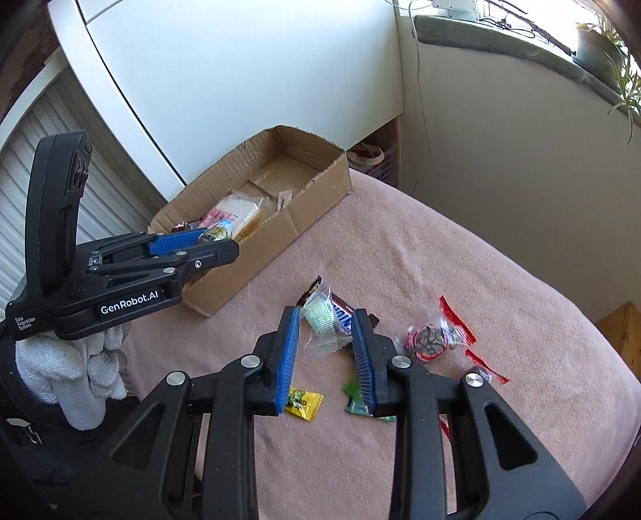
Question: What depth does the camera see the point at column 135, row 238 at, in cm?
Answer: 16.4 centimetres

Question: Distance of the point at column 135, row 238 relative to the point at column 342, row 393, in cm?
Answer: 22.7 centimetres

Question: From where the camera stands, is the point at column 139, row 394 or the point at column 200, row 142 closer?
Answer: the point at column 139, row 394

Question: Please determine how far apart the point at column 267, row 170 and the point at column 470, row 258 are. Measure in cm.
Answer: 32.3 centimetres

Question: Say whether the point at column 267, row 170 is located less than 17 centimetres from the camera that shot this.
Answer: no

